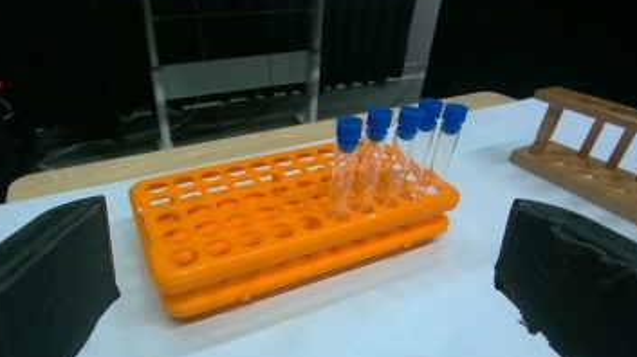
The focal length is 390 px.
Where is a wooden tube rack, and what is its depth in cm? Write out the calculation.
Pixel: (616, 188)
Edges: (579, 193), (614, 103)
Size in pixels = √((614 - 579)² + (193 - 103)²) = 97 px
Actual size ≈ 9.0 cm
Distance from the camera = focal length × actual size / size in pixels = 390 × 9.0 / 97 = 36.2 cm
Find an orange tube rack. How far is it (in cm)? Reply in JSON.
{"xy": [242, 237], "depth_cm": 27.0}
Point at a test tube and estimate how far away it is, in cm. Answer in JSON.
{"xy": [347, 123], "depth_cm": 24.7}
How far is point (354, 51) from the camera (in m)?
2.450
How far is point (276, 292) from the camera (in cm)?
28.6
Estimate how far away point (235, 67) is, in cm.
179.2
